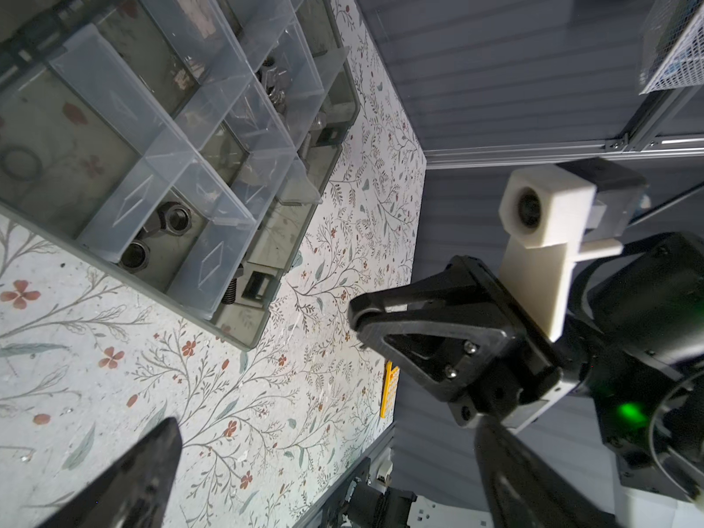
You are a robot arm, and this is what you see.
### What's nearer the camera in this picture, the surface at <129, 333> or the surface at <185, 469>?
surface at <129, 333>

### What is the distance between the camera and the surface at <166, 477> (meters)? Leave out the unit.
0.08

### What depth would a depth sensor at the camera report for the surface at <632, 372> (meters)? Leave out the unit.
0.22

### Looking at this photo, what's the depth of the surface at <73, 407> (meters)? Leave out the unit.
0.17

